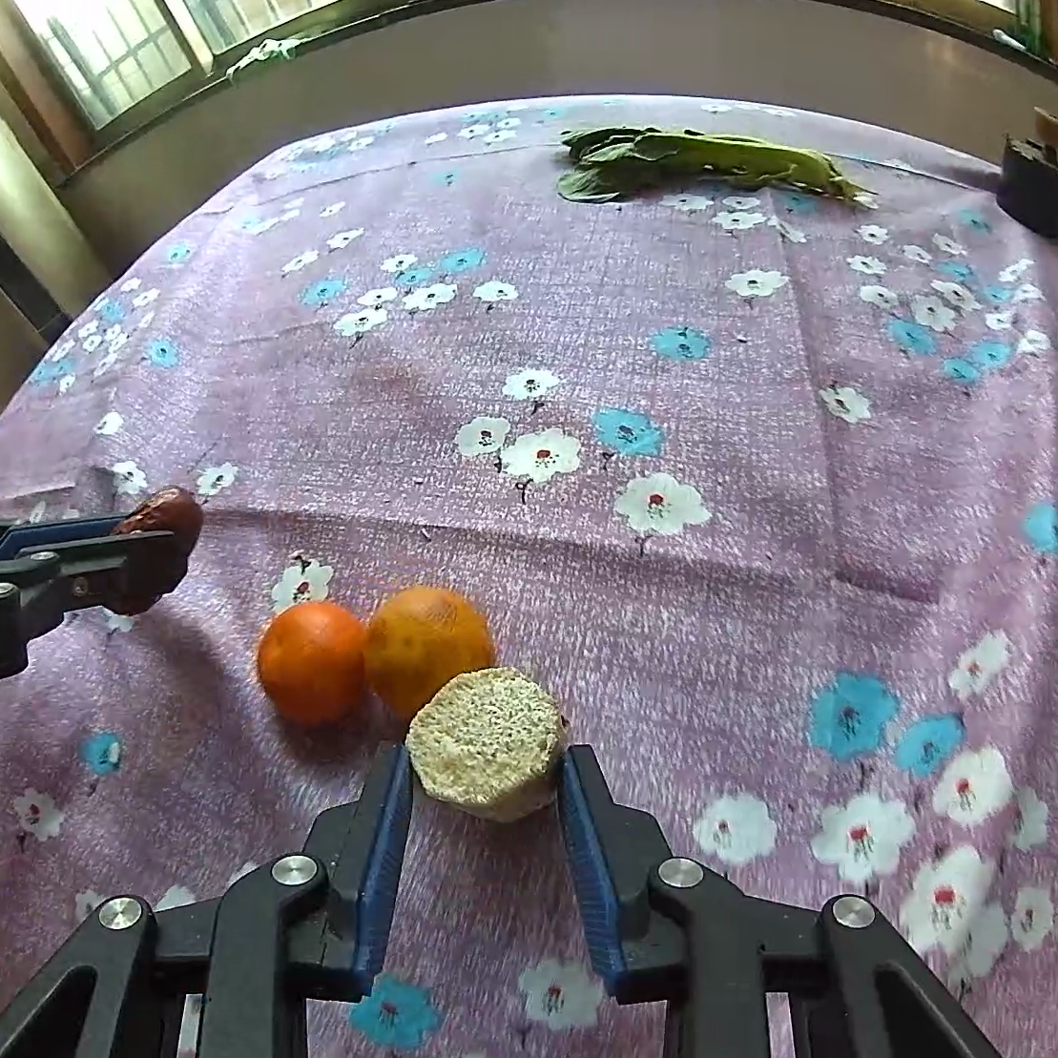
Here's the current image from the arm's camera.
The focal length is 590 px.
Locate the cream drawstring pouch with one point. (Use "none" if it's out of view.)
none
